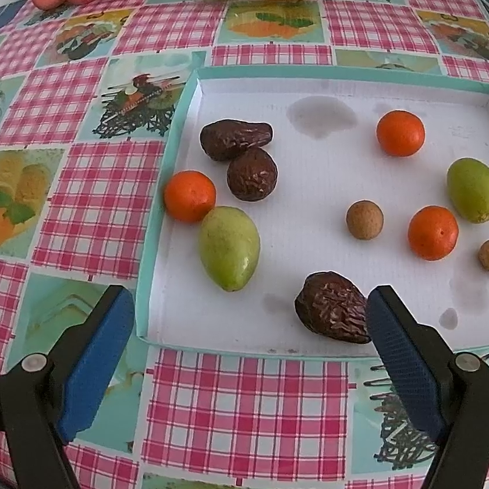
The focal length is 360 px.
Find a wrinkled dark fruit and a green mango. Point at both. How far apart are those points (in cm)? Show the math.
Wrinkled dark fruit: pixel (328, 306), depth ≈ 18.6 cm
Green mango: pixel (227, 241), depth ≈ 20.7 cm
Offset across the image ≈ 6.5 cm
Depth offset = 20.7 - 18.6 = 2.1 cm
Total distance = √(offset across the image² + depth offset²) = √(6.5² + 2.1²) = 6.8 cm
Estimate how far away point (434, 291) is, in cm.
21.2
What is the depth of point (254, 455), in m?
0.17
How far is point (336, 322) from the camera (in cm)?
18.5
